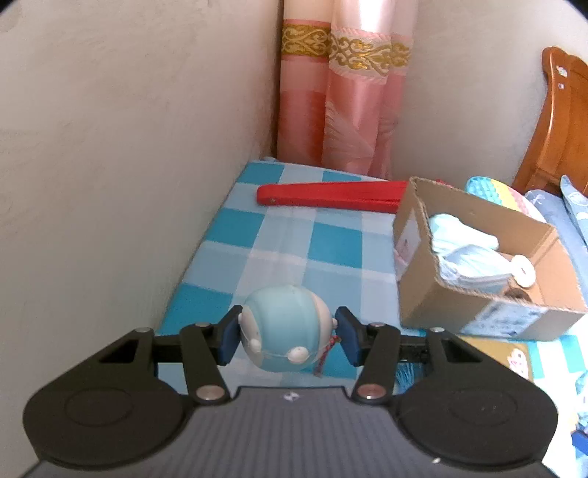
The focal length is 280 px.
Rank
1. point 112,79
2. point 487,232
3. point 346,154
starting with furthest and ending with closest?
point 346,154 > point 487,232 > point 112,79

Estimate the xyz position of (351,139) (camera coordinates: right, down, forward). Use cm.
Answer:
(9.9, -17.3, 40.7)

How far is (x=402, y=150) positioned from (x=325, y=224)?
866 millimetres

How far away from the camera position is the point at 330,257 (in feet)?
0.890

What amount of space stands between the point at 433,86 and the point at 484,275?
0.909m

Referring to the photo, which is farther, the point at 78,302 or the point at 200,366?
the point at 78,302

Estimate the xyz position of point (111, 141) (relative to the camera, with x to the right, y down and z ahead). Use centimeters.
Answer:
(-9.9, -5.9, 12.1)

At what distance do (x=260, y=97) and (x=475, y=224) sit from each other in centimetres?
35.2

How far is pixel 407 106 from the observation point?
2.795 ft

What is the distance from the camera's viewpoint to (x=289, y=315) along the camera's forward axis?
0.116 meters

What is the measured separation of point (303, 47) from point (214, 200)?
12.26 inches

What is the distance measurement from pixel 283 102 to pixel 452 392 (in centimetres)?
50.4

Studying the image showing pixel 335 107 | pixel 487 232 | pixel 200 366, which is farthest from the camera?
pixel 335 107

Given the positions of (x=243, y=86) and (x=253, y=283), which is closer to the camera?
(x=253, y=283)

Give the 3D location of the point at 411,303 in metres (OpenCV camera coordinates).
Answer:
(0.099, 0.045, 0.204)

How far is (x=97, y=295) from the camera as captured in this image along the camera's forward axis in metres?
0.131

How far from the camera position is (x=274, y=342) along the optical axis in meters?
0.112

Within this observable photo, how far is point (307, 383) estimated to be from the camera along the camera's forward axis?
183mm

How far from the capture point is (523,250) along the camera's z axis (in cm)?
26.7

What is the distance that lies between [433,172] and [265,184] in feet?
3.095

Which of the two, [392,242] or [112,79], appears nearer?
[112,79]

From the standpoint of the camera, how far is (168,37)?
0.435 feet

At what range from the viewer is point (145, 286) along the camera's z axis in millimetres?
185
